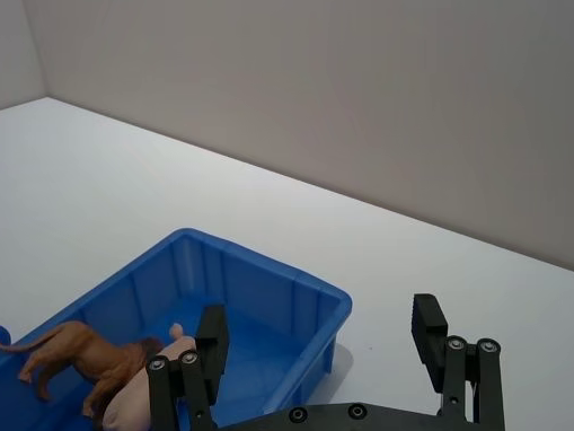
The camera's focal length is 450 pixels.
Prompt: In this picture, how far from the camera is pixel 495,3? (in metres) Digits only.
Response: 0.404

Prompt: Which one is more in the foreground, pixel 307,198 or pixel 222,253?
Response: pixel 222,253

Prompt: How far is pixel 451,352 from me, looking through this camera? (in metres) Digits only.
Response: 0.142

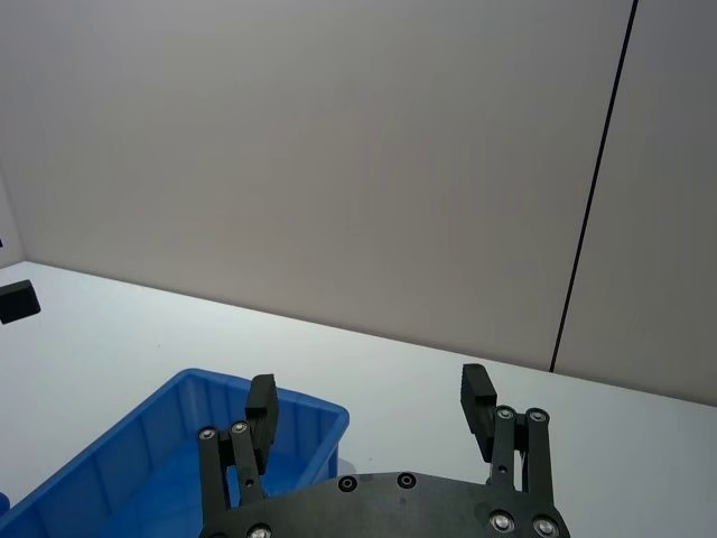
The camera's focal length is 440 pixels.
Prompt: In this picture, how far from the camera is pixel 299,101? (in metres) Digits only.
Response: 0.559

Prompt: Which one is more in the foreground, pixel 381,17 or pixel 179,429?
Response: pixel 179,429

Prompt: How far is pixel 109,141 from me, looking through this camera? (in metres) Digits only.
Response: 0.688

